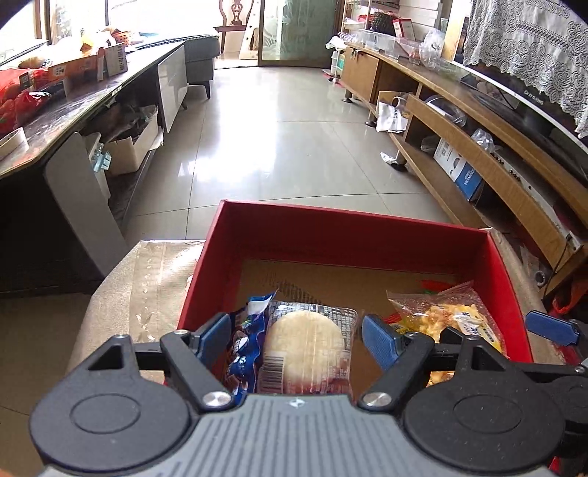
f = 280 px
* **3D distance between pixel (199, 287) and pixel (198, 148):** 0.916 m
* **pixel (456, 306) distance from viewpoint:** 0.201 m
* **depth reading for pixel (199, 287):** 0.185 m
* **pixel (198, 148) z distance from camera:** 0.937 m
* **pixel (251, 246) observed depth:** 0.270 m
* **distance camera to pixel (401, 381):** 0.067 m
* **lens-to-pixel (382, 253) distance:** 0.266 m
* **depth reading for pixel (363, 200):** 0.805 m
